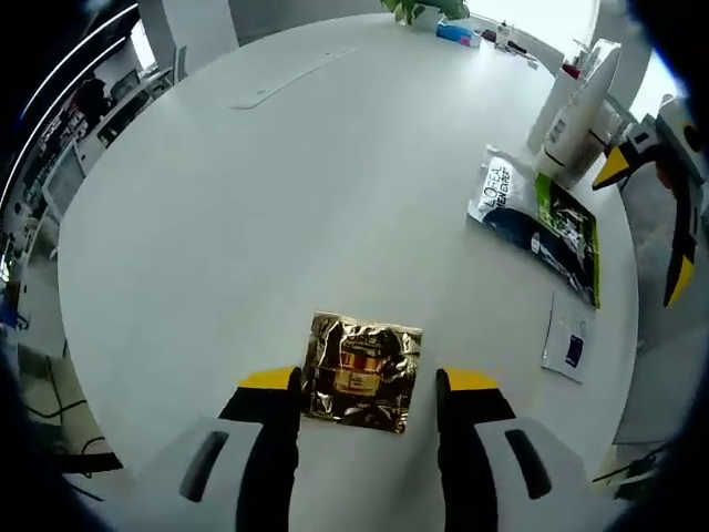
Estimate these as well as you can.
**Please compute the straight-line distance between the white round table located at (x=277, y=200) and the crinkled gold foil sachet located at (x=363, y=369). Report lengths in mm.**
Straight line: 137 mm.

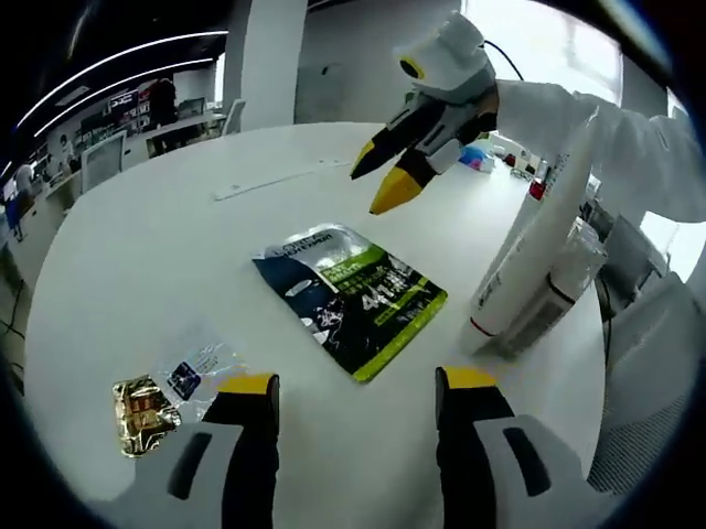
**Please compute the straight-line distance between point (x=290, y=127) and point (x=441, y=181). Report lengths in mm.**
Straight line: 674 mm.

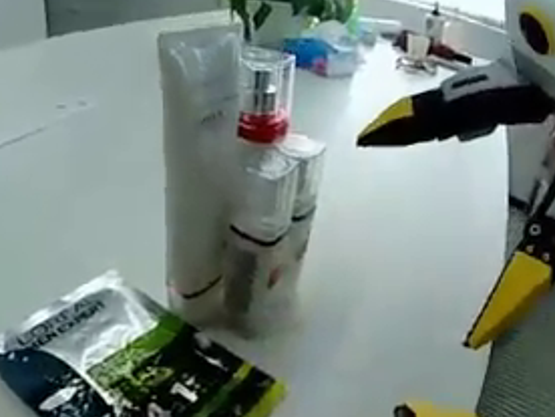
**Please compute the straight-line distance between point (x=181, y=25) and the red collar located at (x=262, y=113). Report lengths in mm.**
Straight line: 1176 mm.

